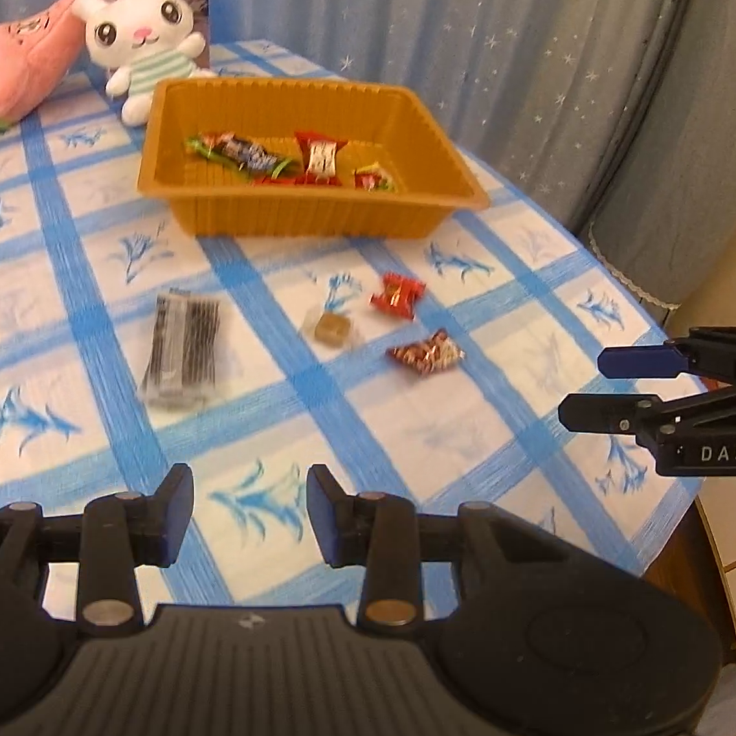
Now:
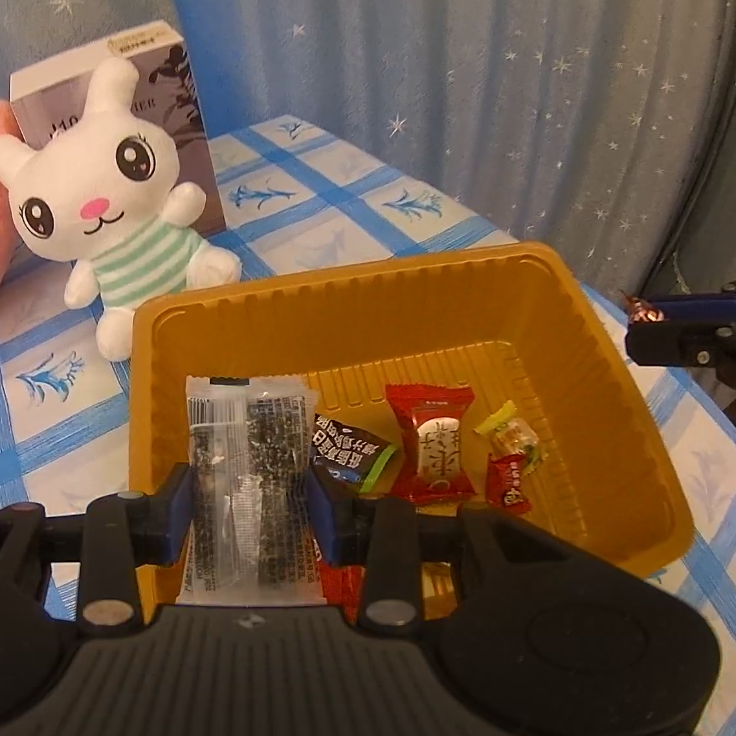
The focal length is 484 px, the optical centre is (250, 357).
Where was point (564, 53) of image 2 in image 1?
[495, 32]
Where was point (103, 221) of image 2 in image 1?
[145, 41]
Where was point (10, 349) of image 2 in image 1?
[51, 128]
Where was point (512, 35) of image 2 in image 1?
[451, 12]
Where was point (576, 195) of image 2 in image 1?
[501, 156]
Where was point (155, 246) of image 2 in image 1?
[170, 62]
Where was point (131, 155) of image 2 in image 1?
[169, 9]
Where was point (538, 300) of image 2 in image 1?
[401, 117]
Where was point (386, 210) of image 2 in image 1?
hidden
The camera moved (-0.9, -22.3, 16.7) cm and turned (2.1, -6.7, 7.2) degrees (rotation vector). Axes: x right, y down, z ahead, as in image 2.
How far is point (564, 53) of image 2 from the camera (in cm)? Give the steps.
In image 1: (495, 32)
Lens distortion: too large to triangulate
Depth ≈ 56.7 cm
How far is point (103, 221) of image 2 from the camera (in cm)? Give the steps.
In image 1: (145, 41)
Lens distortion: too large to triangulate
Depth ≈ 28.8 cm
